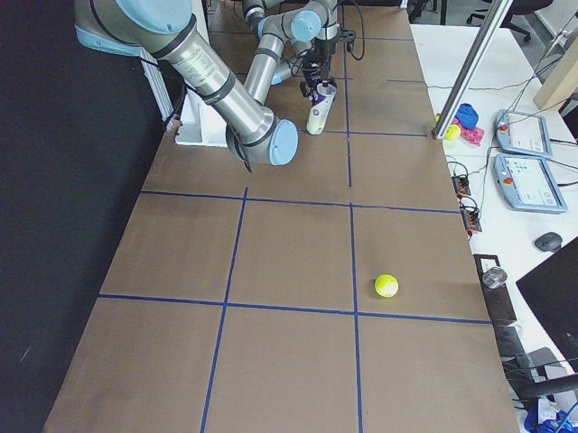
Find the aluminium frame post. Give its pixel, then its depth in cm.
(491, 23), 103.3 cm
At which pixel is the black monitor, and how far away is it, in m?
(550, 290), 0.886 m
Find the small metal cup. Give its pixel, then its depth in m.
(494, 277), 1.086 m
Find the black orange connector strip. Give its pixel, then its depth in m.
(470, 216), 1.288 m
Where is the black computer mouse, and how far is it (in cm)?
(547, 241), 124.2 cm
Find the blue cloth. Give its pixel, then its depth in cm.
(467, 115), 166.9 cm
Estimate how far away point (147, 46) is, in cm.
61.0
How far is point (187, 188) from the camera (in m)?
1.286
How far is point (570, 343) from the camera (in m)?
0.878
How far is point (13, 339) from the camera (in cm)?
83.2
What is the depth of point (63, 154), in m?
0.941
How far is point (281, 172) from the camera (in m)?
1.334
